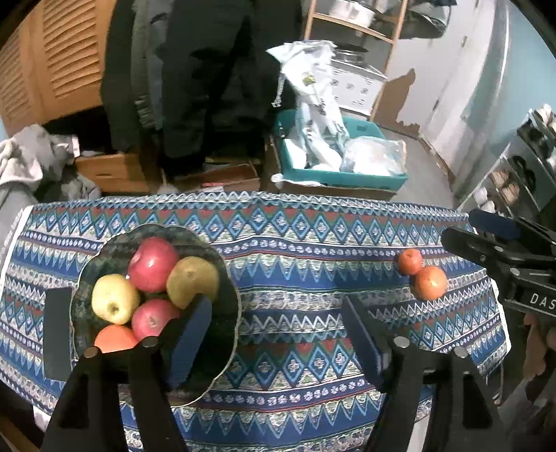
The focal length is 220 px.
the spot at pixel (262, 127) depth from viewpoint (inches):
22.0
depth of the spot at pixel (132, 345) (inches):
7.3
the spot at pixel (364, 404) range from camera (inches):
8.3
